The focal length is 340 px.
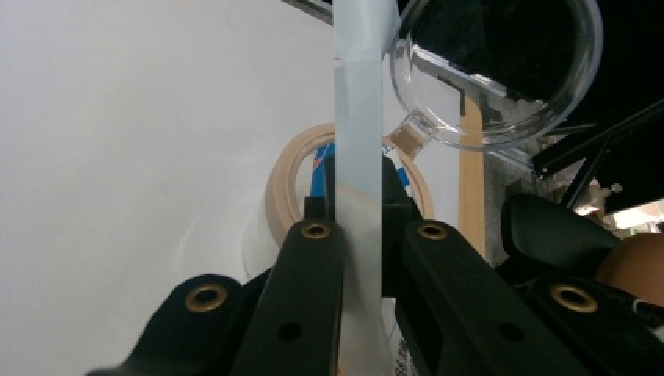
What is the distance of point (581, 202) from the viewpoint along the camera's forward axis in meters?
1.267

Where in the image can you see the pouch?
(357, 157)

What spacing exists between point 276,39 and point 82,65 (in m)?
0.156

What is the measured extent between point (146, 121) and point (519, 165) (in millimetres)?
1517

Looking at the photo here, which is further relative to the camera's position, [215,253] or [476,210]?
[476,210]

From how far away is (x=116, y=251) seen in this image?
0.623 ft

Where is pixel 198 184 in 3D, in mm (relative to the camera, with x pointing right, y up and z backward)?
(-88, 2, -225)

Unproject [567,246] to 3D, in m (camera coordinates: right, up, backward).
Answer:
(0.261, -0.066, -0.369)

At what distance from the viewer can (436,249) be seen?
0.072 m

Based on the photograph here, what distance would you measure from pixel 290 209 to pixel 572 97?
0.120 metres

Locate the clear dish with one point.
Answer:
(503, 71)

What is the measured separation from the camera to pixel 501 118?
16.0 cm

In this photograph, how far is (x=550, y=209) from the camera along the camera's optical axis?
1.283 ft

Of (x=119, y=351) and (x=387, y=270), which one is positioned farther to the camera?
(x=119, y=351)

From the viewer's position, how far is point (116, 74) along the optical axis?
0.239 meters

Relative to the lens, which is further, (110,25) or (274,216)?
(110,25)

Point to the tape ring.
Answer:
[284,184]

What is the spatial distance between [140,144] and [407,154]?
17.2 cm

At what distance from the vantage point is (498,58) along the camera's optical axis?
0.152 m

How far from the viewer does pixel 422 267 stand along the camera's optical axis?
0.069m
